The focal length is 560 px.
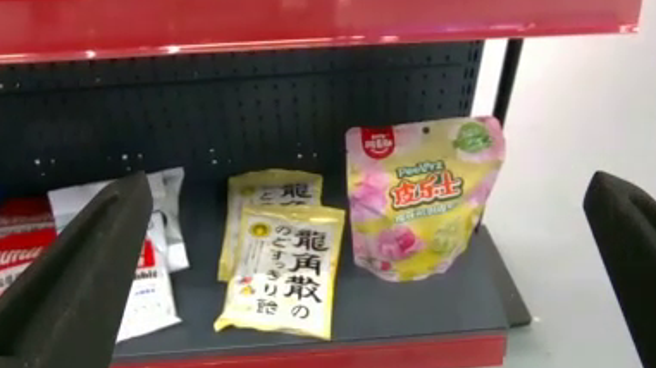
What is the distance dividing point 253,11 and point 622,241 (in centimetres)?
27.4

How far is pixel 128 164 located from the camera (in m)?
0.815

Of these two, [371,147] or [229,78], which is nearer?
[371,147]

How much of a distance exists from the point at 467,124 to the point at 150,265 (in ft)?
1.311

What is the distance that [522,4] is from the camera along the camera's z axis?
0.354 metres

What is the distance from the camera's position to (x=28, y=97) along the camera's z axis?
0.742m

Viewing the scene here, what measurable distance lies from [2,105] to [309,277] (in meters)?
0.460

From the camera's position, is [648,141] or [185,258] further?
[648,141]

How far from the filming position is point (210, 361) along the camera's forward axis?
2.073 ft

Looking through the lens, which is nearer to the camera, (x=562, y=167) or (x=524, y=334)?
(x=524, y=334)

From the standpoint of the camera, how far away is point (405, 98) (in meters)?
0.791

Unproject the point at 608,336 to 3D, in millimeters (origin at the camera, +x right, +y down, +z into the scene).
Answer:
(607, 331, 1215)

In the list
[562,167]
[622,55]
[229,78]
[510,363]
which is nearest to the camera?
[229,78]

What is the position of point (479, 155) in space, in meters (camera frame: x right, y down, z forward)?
(0.164, -0.029, 0.617)

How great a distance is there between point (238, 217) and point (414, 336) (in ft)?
0.902

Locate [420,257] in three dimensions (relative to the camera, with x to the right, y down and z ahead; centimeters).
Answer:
(11.4, 9.0, 68.5)

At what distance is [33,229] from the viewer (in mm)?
725

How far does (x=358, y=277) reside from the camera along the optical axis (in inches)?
27.86

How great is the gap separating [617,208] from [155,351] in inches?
23.62

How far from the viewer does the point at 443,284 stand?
2.315ft

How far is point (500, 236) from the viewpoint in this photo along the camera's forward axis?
1419 millimetres

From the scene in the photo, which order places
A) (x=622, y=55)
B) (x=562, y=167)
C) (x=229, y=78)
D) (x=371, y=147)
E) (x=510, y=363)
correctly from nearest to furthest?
(x=371, y=147) → (x=229, y=78) → (x=510, y=363) → (x=562, y=167) → (x=622, y=55)

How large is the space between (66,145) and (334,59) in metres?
0.389
